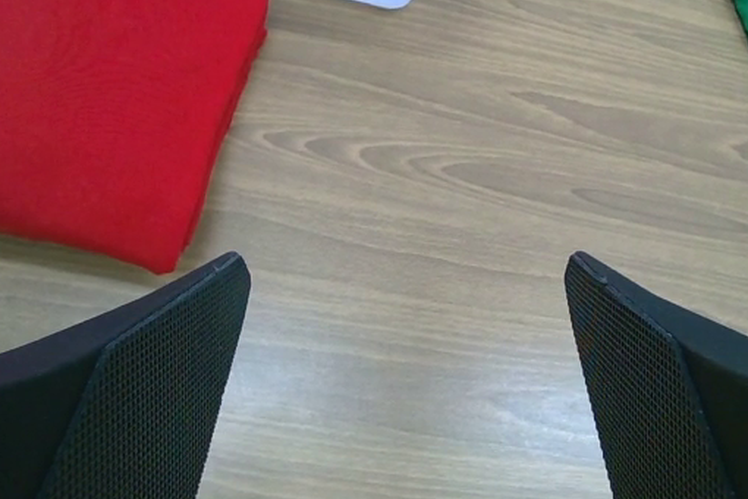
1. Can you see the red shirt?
yes
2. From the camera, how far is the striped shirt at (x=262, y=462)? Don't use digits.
no striped shirt in view
